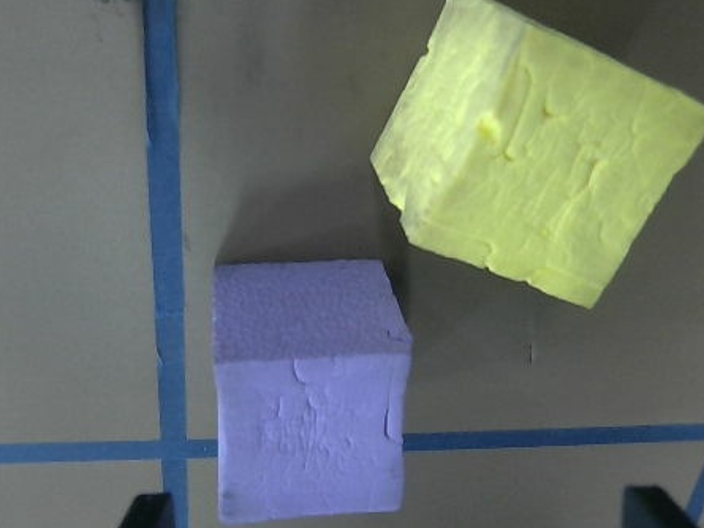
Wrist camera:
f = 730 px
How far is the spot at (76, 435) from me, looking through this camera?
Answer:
The spot at (76, 435) lies at roughly 27.8 centimeters from the camera.
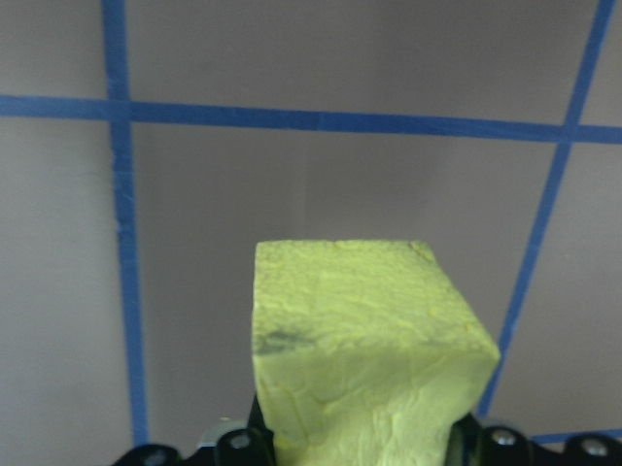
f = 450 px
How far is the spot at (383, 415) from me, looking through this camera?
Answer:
The spot at (383, 415) lies at roughly 11.6 centimeters from the camera.
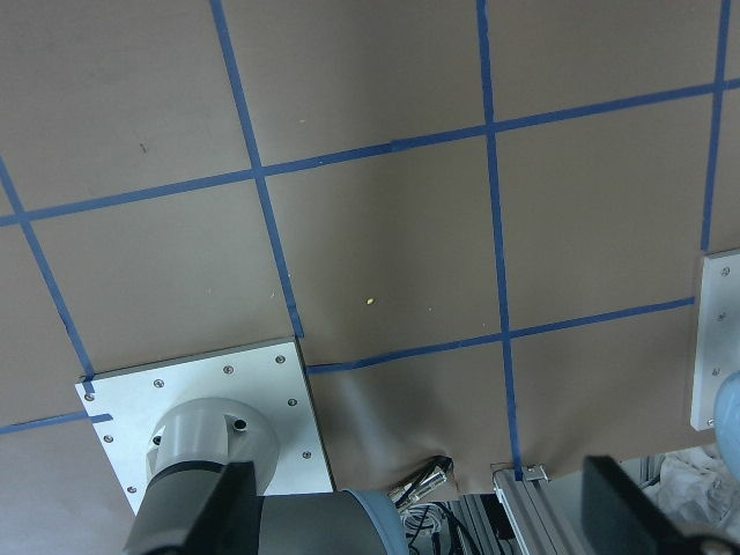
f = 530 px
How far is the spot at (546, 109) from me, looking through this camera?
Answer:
The spot at (546, 109) lies at roughly 54.5 centimeters from the camera.
